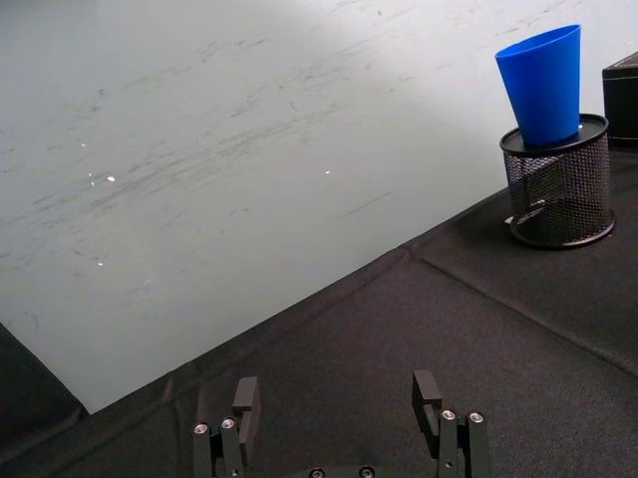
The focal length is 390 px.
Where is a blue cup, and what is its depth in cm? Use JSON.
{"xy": [539, 67], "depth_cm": 30.6}
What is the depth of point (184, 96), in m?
0.591
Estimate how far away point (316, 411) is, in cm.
29.3
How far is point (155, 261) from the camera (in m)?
0.650
